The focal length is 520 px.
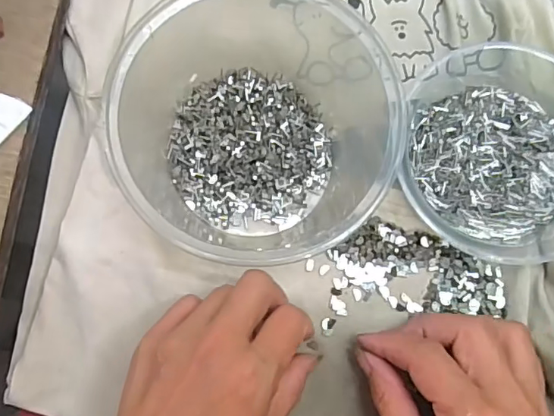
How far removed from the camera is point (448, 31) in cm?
34.1

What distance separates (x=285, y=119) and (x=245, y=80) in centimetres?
3.4

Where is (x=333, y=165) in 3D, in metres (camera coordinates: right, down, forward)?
(0.035, -0.027, 0.322)

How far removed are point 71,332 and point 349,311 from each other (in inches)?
6.31

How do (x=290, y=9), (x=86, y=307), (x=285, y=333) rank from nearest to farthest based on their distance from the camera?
1. (x=285, y=333)
2. (x=86, y=307)
3. (x=290, y=9)

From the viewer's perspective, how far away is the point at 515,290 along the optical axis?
30.4 cm

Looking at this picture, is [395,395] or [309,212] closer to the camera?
[395,395]

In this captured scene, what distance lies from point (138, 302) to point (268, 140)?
12.1cm

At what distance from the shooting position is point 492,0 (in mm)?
341

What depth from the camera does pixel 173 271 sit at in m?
0.295

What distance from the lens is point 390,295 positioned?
30.5cm

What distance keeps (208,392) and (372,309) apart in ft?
0.390

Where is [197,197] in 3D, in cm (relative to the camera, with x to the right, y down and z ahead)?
(-4.8, -0.6, 30.8)

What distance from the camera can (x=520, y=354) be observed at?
257 mm

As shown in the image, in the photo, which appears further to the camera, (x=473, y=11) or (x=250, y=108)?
(x=473, y=11)

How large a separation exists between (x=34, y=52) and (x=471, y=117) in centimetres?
25.3

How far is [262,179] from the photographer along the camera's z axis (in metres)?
0.310

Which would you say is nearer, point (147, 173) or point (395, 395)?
point (395, 395)

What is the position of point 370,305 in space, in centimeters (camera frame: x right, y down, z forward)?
(5.5, 5.7, 30.6)

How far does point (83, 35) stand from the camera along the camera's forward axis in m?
0.307

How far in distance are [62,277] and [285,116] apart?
162mm

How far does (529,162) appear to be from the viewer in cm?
30.5

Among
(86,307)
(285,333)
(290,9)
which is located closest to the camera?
(285,333)
